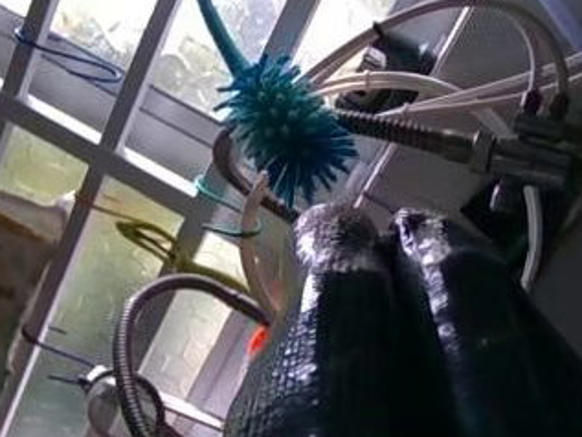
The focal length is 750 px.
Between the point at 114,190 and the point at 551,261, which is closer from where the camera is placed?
the point at 551,261

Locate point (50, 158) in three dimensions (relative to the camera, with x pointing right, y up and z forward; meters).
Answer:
(-0.235, 0.059, 0.727)

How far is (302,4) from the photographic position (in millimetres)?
608

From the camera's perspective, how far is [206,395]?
73.6 centimetres

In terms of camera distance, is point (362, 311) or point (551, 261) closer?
point (362, 311)

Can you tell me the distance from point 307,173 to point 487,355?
372 mm

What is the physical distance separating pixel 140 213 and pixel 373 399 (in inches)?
25.65

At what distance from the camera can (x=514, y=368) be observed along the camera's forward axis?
0.205 feet

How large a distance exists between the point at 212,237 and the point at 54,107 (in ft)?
0.663

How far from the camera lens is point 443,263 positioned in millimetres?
75

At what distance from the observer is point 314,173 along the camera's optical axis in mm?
437

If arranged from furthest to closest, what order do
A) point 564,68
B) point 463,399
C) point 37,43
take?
point 37,43
point 564,68
point 463,399

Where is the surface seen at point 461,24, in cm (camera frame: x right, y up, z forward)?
(12.9, 14.7, 54.3)

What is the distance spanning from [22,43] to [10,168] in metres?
0.129

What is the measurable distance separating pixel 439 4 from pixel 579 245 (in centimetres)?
21.5

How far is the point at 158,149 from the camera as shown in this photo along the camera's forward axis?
2.336ft

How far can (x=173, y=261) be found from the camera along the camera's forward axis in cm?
67.4

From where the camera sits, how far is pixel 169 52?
2.278ft

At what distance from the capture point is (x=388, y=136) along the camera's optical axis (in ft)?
1.384

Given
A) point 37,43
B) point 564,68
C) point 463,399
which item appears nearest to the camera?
point 463,399

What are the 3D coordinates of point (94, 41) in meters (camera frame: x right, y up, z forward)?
(-0.186, 0.169, 0.699)

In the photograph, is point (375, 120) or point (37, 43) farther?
point (37, 43)

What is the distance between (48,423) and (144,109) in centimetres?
36.3
